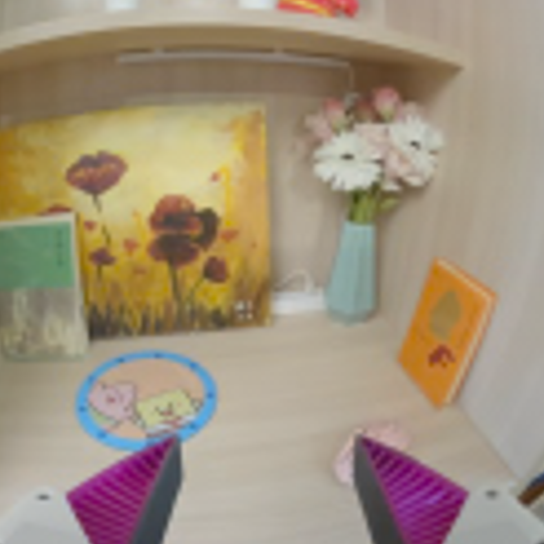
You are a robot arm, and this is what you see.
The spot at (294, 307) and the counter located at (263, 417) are 292 mm apart.
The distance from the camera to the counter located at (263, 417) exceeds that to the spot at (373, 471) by 395 mm.
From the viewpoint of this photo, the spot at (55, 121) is 549 mm away.
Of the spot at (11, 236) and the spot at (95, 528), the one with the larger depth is the spot at (11, 236).
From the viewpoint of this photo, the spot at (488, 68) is 403 mm away.
